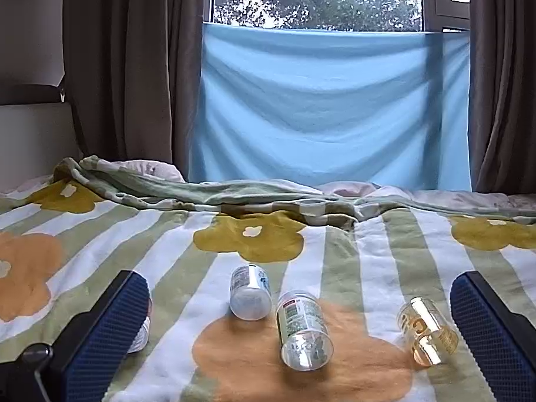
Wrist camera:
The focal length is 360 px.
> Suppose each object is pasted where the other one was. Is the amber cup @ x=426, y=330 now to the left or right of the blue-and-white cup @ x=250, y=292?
Left.
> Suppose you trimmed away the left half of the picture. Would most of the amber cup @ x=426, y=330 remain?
Yes.
